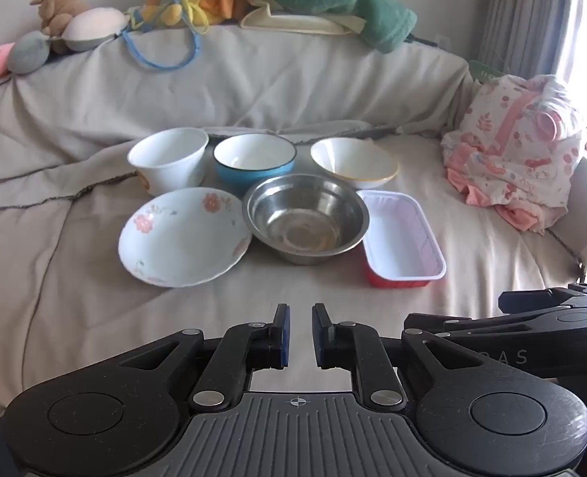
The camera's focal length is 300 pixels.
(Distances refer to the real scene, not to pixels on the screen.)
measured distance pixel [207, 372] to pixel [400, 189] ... 54.7 centimeters
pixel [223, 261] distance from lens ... 38.1 centimeters
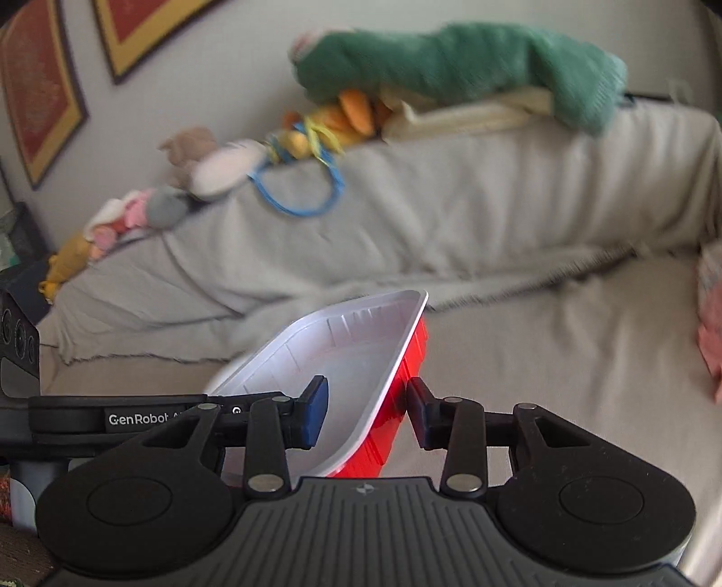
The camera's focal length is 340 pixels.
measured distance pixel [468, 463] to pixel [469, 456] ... 0.3 centimeters
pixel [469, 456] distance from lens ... 6.6 centimeters
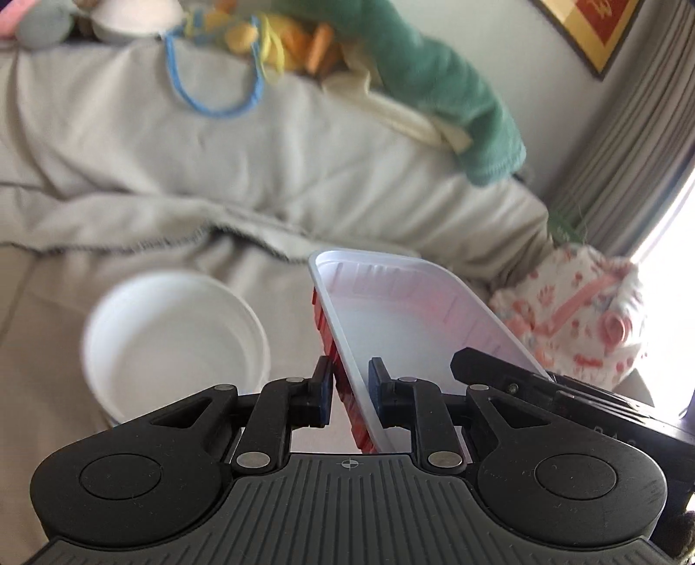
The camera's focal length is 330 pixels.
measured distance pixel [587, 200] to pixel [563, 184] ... 14.6 centimeters
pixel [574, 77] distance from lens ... 71.4 centimeters
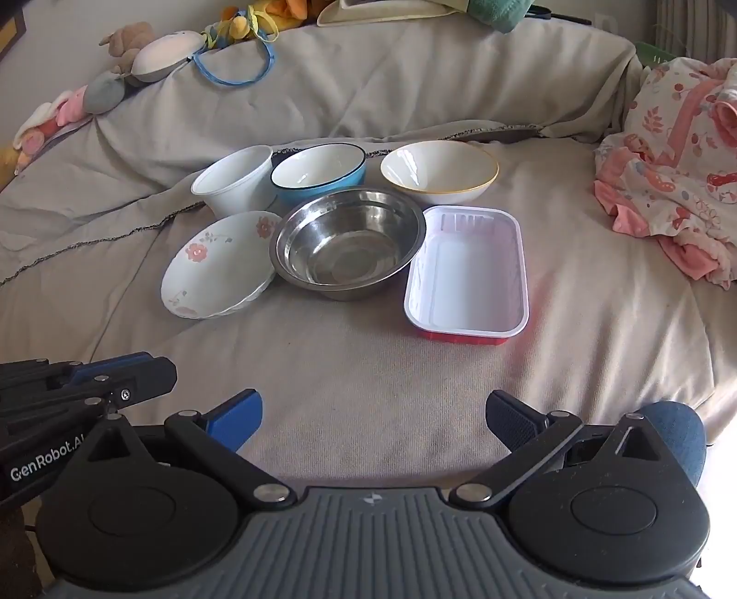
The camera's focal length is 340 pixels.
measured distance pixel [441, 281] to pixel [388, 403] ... 14.7 centimeters
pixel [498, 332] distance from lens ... 28.8 centimeters
